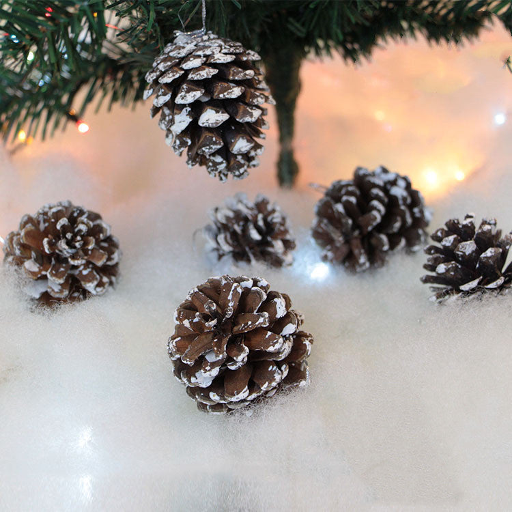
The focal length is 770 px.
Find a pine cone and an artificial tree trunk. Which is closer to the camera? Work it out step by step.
Pine cone: pixel (209, 102), depth ≈ 30.1 cm
Artificial tree trunk: pixel (285, 104), depth ≈ 39.9 cm
Compare the depths: 30.1 < 39.9
Answer: pine cone
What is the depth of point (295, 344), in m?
0.304
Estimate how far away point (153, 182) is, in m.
0.409
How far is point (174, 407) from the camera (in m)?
0.309
